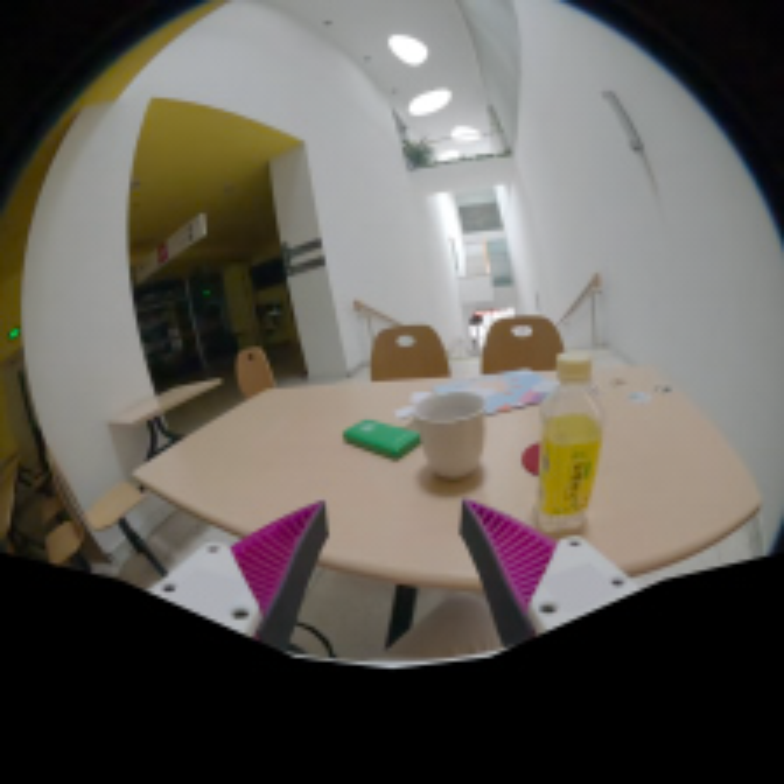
Checking: how far is the white mug at (449, 425) from my camera right now?
Answer:
Approximately 0.324 m.
Measured side to side, is the white mug at (449, 425) larger than 0.04 m? (yes/no)
Answer:
Yes.
